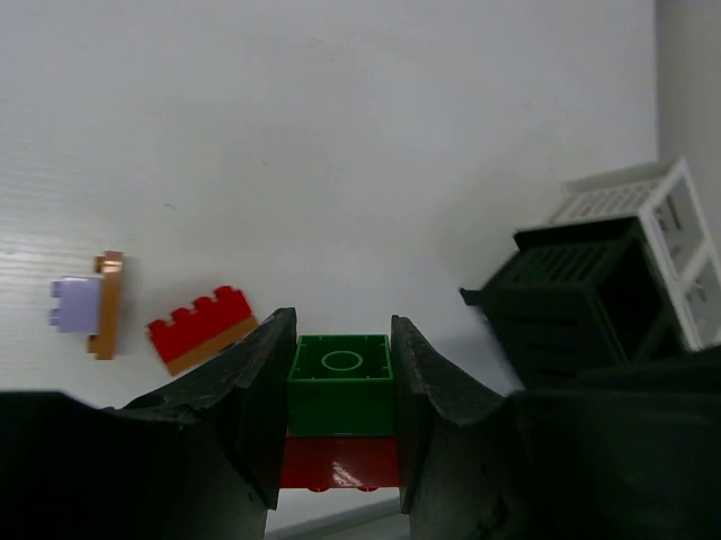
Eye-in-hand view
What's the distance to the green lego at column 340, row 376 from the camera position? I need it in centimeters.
The depth is 13.2 centimeters.
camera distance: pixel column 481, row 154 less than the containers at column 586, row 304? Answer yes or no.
no
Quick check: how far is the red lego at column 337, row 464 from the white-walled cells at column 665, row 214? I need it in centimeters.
The distance is about 46.1 centimeters.
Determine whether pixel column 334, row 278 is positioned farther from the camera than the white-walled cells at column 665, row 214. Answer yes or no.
no
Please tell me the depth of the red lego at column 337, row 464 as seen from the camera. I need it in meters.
It's 0.135 meters away.
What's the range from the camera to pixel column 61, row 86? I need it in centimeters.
It's about 27.1 centimeters away.
